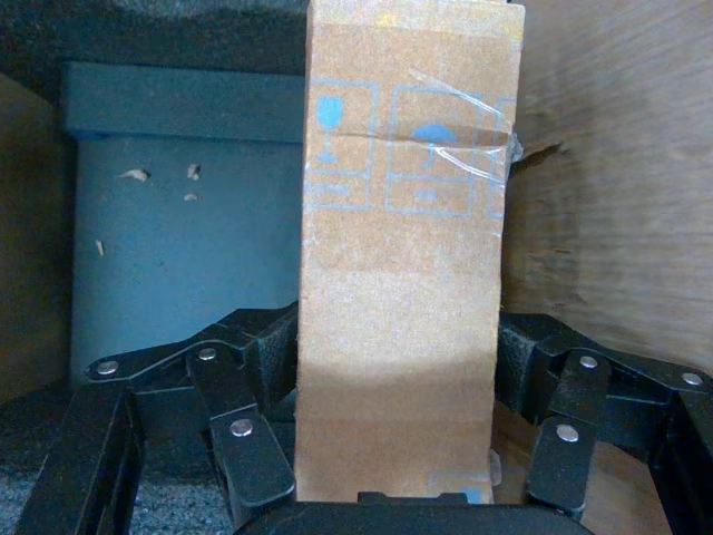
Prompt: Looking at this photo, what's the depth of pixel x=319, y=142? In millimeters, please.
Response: 118

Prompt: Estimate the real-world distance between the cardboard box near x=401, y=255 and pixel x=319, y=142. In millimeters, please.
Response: 34

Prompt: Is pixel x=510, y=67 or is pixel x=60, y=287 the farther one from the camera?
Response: pixel x=60, y=287

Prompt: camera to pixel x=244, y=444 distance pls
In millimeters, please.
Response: 82

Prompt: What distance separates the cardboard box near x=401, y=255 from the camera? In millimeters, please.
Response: 120

